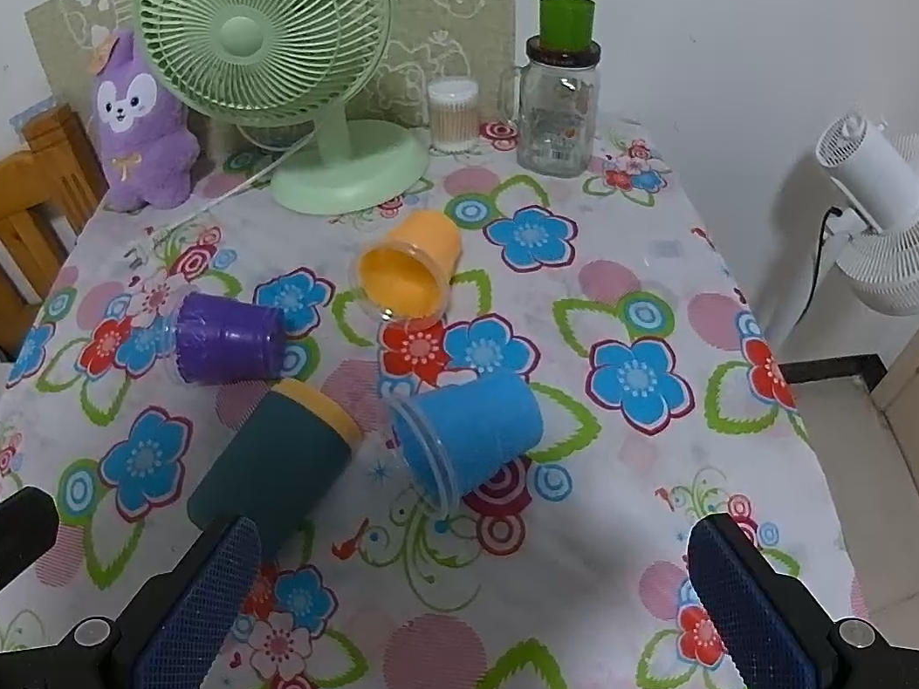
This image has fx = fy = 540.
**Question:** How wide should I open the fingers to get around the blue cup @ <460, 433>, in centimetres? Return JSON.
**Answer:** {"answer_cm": 5.8}

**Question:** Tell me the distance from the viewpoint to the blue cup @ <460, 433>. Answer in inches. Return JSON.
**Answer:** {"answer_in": 11.4}

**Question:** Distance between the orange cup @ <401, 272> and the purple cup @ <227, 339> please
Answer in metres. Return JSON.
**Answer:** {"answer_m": 0.150}

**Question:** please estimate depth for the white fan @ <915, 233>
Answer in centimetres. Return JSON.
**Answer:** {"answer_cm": 51.2}

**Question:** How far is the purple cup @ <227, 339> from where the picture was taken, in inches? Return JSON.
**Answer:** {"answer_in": 13.9}

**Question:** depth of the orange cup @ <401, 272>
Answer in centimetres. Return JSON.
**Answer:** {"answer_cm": 42.8}

